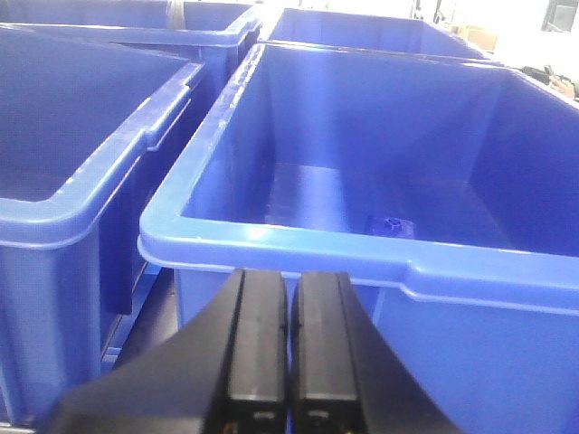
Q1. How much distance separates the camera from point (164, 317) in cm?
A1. 34.6 cm.

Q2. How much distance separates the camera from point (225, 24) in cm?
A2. 80.6 cm.

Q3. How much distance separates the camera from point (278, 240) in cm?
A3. 19.5 cm.

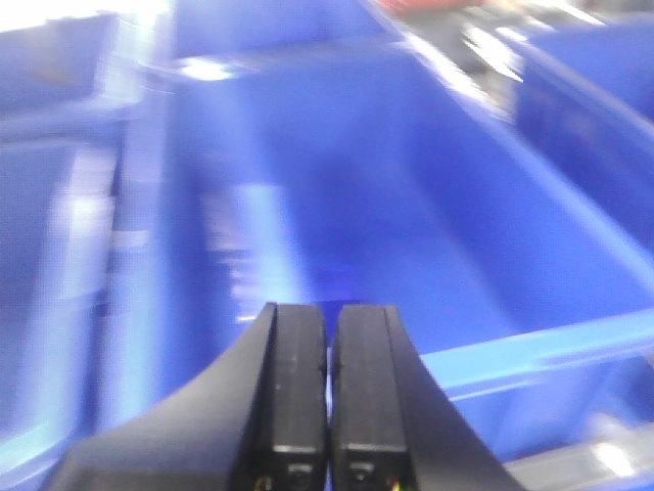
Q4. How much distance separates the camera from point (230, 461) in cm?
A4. 6.2 cm.

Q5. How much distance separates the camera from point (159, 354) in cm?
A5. 31.9 cm.

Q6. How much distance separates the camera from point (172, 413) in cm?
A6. 7.4 cm.

